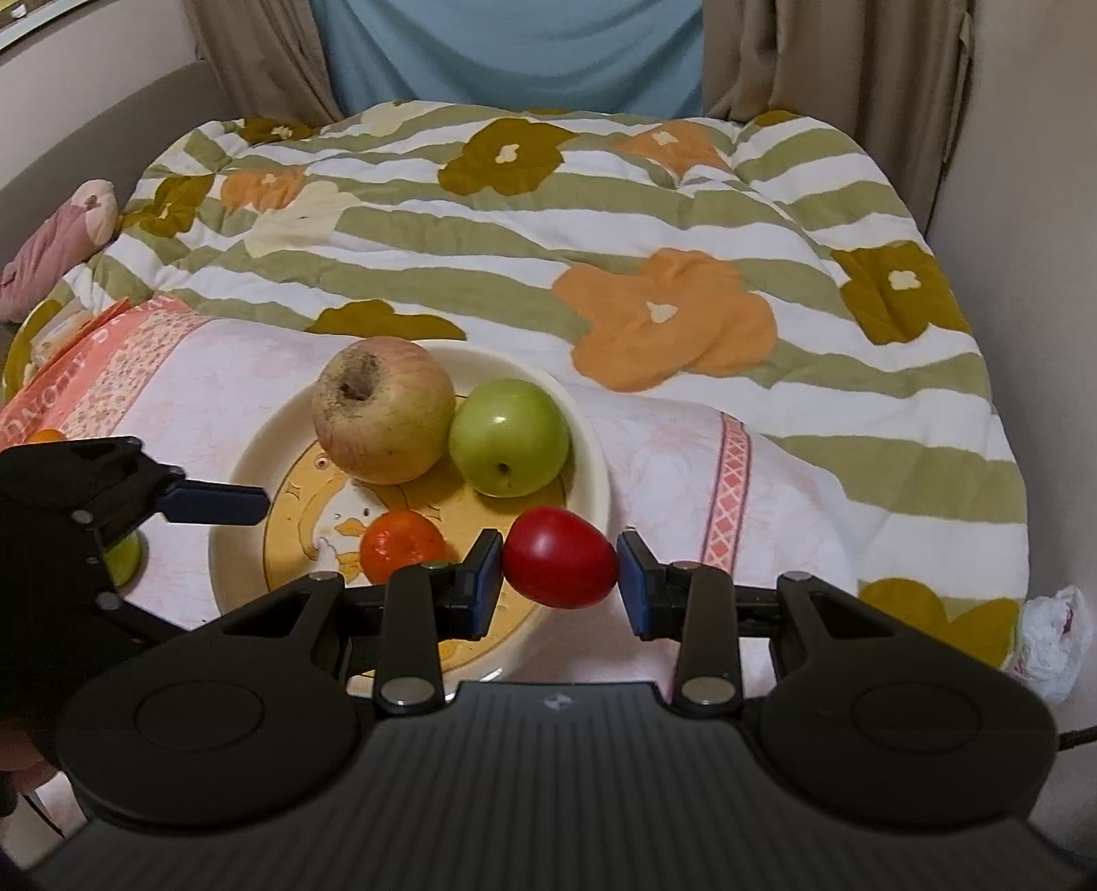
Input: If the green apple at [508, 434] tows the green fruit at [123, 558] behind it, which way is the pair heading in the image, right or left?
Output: right
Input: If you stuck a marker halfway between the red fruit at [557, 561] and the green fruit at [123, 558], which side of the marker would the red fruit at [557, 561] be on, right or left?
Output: right
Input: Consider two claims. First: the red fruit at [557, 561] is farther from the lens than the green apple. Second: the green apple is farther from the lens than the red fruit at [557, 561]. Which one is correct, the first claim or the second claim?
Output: the second claim
